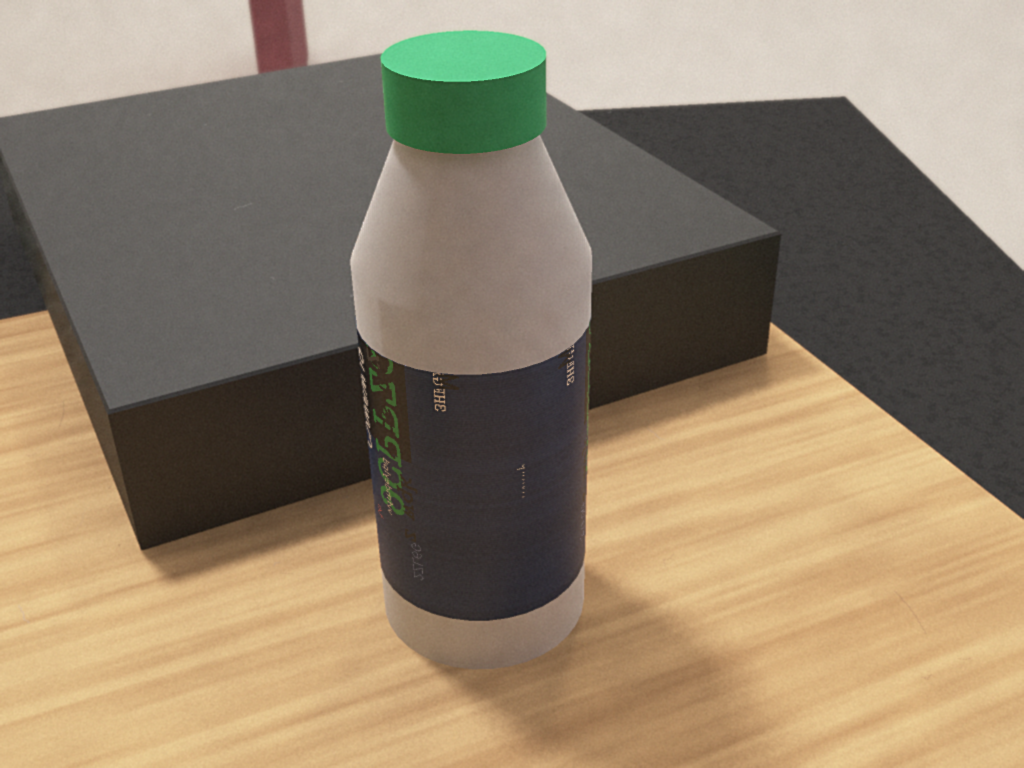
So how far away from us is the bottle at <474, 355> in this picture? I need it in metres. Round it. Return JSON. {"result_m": 0.22}
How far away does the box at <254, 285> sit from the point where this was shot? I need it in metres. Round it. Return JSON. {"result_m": 0.33}
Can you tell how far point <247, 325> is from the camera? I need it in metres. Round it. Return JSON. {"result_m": 0.31}
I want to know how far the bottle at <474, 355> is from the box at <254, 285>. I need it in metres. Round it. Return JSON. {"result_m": 0.13}
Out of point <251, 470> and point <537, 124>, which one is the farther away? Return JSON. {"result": "point <251, 470>"}
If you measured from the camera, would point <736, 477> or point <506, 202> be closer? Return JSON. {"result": "point <506, 202>"}
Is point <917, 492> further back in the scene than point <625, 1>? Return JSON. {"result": false}
